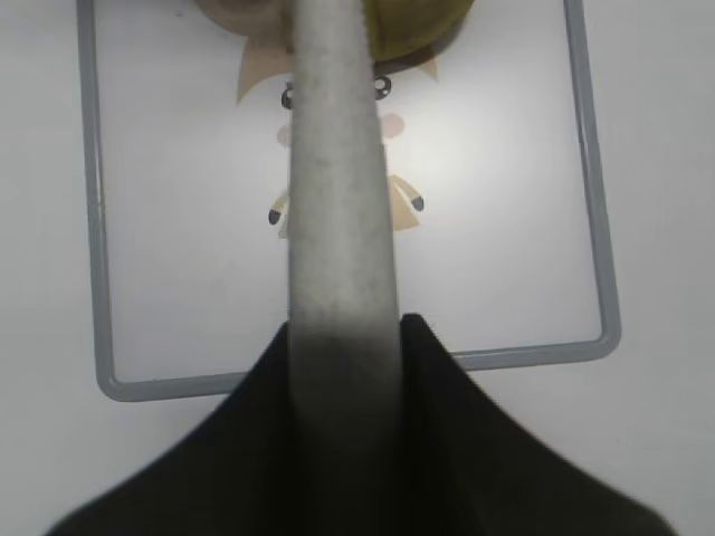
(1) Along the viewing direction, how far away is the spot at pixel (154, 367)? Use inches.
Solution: 9.8
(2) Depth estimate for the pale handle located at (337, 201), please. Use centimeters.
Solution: 9.1
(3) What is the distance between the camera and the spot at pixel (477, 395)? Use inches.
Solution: 3.4
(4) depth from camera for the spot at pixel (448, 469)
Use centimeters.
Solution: 6.7
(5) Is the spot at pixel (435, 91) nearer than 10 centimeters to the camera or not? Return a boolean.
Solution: False
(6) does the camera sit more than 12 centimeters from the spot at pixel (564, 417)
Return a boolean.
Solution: True
